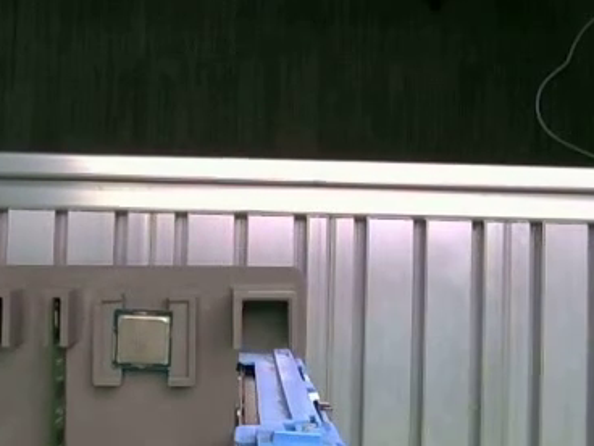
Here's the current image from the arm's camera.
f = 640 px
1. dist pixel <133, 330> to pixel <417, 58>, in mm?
Best guess: 1025 millimeters.
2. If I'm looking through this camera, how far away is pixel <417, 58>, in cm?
Pixel <417, 58> sits about 127.9 centimeters away.
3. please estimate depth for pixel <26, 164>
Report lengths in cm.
About 41.0 centimeters.
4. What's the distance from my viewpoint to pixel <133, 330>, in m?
Approximately 0.393 meters.
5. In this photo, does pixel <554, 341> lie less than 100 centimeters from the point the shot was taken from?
yes
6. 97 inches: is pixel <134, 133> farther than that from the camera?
no
